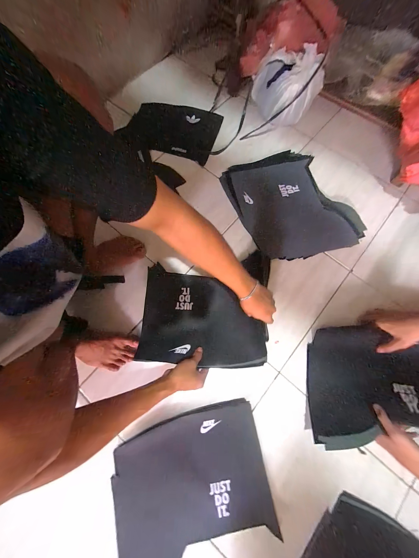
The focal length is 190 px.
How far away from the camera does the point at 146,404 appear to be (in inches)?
15.27

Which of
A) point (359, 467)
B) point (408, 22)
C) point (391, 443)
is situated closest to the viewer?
point (391, 443)

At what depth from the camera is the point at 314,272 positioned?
61.5 cm

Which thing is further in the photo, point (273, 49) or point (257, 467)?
point (273, 49)

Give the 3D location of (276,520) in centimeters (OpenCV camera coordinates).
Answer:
(14.8, 53.4, 42.3)

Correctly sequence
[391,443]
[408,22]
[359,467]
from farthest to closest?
1. [408,22]
2. [359,467]
3. [391,443]

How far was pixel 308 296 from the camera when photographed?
0.60m

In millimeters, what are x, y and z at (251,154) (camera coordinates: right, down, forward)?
(165, -489, 753)

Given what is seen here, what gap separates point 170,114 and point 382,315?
3.383ft

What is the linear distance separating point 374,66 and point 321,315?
0.89 meters

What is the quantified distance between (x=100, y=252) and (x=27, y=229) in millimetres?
401

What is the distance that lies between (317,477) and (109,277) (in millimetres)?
776

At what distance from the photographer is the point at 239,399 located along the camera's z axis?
0.52 m

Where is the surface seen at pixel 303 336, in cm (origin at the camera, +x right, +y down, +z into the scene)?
(28.0, 17.1, 57.2)

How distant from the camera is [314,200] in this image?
65.5 centimetres

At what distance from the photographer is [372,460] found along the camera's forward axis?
0.49m

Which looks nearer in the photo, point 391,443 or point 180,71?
point 391,443

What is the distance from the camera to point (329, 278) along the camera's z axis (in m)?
0.61

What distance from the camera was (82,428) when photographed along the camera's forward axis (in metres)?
0.34

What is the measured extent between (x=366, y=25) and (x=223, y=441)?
1.30m

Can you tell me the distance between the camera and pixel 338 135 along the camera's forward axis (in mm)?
723

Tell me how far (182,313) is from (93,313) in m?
0.25

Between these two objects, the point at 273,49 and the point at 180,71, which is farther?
the point at 180,71
